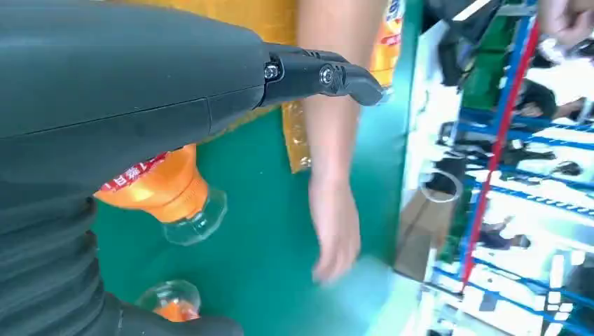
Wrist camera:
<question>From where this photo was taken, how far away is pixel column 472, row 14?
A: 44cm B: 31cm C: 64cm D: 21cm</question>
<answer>C</answer>
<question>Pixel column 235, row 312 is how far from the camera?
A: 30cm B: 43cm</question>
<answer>B</answer>
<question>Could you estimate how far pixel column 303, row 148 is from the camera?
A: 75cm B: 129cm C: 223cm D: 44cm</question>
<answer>D</answer>
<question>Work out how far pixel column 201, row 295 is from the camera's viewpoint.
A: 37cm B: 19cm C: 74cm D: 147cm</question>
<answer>A</answer>
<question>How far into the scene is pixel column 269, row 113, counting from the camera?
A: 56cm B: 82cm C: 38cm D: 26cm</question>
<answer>C</answer>
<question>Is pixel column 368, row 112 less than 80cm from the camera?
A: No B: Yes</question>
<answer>B</answer>
